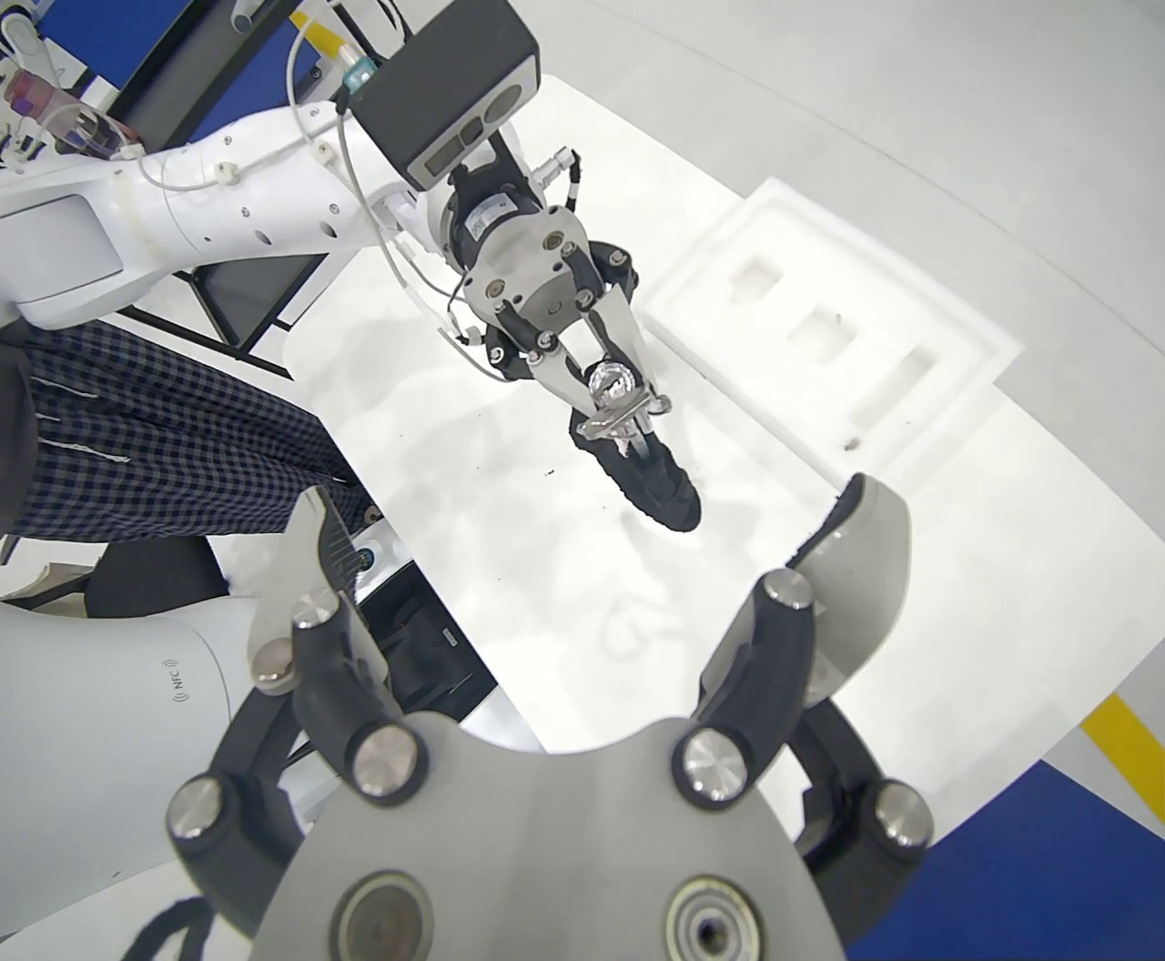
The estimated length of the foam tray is 313mm.
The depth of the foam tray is 387mm.
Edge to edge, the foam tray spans 216mm.
